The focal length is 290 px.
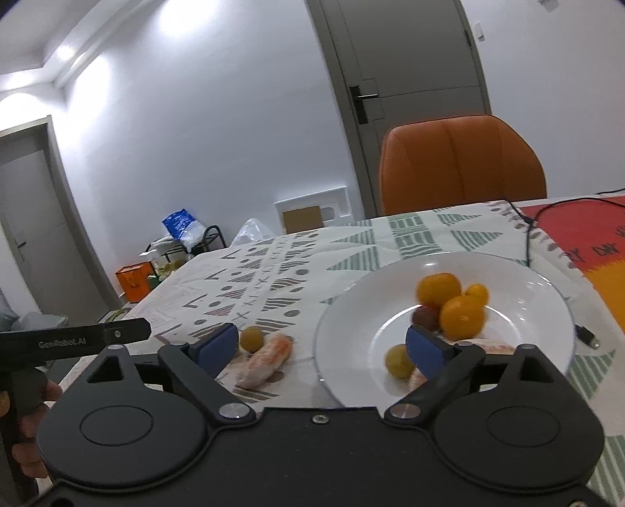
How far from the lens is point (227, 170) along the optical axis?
1.787 m

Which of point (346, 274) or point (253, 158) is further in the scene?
point (253, 158)

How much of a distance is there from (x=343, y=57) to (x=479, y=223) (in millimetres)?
1451

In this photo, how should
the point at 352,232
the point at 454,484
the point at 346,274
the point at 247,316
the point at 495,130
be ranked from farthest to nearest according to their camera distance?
the point at 495,130 > the point at 352,232 > the point at 346,274 > the point at 247,316 > the point at 454,484

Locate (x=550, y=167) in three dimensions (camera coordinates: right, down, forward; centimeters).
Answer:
(96.8, -38.1, 89.8)

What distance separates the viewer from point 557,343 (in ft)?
0.487

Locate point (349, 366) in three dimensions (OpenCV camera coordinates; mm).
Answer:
(22, 84, 214)

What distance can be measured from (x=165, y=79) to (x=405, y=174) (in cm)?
186.0

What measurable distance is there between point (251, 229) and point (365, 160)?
31.08 inches

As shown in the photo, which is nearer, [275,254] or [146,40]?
[275,254]

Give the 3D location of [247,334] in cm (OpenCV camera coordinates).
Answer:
(-7.5, 7.9, 28.7)

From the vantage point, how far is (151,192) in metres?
1.943

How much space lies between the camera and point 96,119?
1.707 m

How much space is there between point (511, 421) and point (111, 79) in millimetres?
2705

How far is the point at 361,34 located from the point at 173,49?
126.4 centimetres

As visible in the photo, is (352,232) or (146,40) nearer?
(352,232)

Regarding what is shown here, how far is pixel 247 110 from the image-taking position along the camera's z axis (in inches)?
62.55

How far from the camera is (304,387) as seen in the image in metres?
0.228

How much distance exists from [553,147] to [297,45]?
56.37 inches

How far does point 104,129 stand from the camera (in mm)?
1742

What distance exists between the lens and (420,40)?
1.233 m

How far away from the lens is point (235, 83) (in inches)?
59.62

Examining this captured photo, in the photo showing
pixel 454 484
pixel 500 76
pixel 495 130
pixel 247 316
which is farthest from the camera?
pixel 500 76
